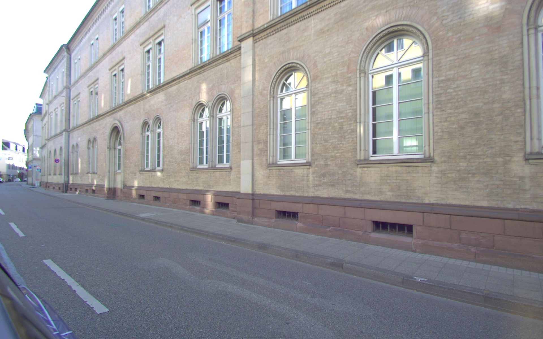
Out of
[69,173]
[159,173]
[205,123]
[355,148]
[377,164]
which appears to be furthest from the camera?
[69,173]

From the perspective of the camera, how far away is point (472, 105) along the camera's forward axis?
5023mm

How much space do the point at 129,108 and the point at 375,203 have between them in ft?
52.0

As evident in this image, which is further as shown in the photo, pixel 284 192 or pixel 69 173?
pixel 69 173

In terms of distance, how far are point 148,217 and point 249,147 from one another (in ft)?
16.6

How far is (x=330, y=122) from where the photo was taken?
6958 millimetres

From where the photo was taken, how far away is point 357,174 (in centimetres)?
649

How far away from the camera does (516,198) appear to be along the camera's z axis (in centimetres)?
458

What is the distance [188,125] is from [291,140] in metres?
5.52

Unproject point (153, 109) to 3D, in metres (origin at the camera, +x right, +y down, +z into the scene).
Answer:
(-5.89, -2.98, 14.63)

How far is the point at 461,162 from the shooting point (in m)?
5.13

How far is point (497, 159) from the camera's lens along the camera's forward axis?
476cm

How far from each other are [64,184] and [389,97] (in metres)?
30.5

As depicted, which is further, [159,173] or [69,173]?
[69,173]

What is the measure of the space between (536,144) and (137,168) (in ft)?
53.5

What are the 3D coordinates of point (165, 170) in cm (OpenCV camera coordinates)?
(-495, 9, 1367)

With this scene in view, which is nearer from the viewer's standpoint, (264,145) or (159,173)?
(264,145)

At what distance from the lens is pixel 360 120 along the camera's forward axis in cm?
644

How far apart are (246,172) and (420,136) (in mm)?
4936

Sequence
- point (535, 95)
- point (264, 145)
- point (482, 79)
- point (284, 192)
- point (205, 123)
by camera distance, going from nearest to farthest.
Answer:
point (535, 95)
point (482, 79)
point (284, 192)
point (264, 145)
point (205, 123)

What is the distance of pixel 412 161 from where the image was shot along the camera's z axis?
18.5 feet

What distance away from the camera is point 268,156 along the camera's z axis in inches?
332

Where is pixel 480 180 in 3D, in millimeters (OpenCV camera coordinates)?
(3713, 196, 4918)
